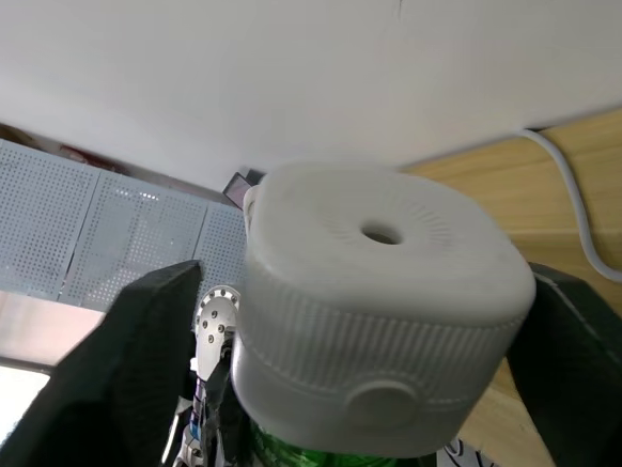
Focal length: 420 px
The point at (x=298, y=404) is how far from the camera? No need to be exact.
74 mm.
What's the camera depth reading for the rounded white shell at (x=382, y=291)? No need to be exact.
66 mm.
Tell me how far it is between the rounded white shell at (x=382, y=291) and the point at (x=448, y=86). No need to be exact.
343 mm.
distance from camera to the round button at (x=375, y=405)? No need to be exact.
73 mm.
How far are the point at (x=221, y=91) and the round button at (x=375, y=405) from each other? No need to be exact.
504 mm.
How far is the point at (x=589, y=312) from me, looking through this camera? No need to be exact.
70 mm.
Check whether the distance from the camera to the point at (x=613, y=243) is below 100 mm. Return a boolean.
False
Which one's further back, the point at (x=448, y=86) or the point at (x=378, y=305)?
The point at (x=448, y=86).
